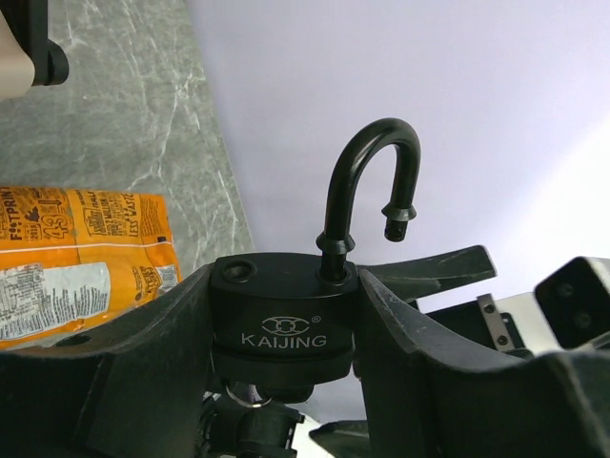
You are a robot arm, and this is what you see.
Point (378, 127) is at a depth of 11.5cm.
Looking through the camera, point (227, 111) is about 76.0cm away.
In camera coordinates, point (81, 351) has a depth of 6.5cm.
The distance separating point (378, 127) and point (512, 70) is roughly 55.1cm.
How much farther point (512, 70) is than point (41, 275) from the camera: 16.3cm.
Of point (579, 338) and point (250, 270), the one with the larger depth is point (579, 338).
